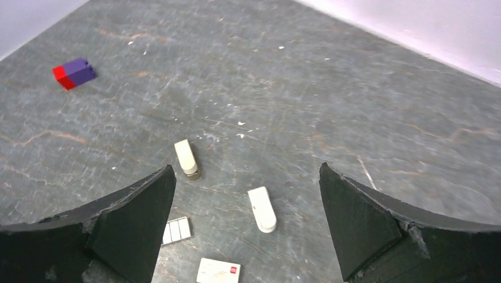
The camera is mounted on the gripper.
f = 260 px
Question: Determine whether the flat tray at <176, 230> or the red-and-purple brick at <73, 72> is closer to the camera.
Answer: It's the flat tray.

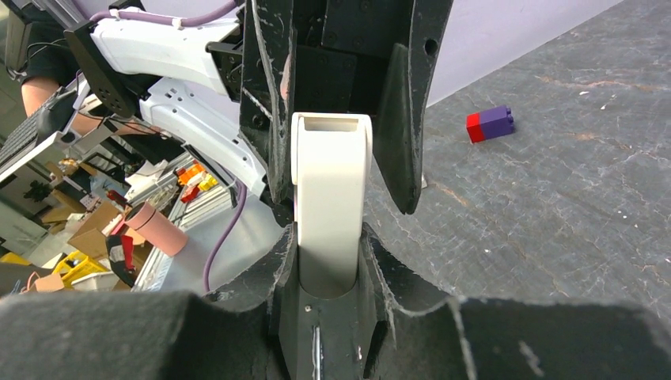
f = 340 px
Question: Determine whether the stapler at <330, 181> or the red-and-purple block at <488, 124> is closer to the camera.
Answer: It's the stapler.

